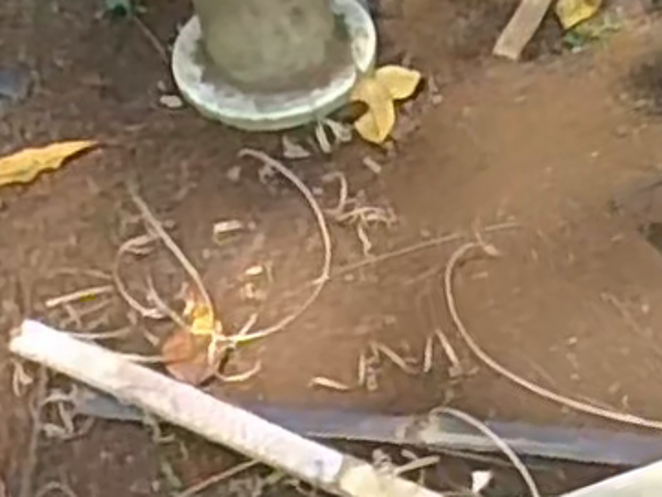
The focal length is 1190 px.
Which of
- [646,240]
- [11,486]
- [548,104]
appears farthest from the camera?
[548,104]

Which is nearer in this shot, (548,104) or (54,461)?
(54,461)

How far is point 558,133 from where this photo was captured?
108.6 cm

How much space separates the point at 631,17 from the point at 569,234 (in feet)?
1.020

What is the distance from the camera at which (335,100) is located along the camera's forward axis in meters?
1.150

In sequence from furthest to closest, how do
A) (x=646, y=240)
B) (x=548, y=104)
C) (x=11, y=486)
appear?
(x=548, y=104)
(x=646, y=240)
(x=11, y=486)

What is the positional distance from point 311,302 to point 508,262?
0.167 meters

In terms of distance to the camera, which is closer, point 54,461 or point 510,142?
point 54,461

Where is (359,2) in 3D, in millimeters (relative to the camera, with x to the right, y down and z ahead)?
(30, -254, 1251)

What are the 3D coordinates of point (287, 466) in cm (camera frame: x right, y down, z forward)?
(-3.1, 15.6, 86.0)

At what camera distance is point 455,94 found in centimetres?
112.7

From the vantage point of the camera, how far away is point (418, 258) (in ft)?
3.300

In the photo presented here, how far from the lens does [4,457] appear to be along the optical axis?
913mm

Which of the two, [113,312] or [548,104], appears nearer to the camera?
[113,312]

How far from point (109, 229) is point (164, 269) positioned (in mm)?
78

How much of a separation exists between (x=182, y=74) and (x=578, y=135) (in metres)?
0.392

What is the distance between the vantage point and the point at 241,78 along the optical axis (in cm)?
116.9

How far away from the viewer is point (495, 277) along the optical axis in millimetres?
976

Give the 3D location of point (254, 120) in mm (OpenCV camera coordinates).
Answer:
(-71, -121, 1148)

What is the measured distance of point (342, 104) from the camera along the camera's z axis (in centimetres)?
114.6

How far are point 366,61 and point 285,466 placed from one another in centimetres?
47.2

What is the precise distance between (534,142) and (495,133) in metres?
0.037

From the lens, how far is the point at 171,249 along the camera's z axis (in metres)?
1.041
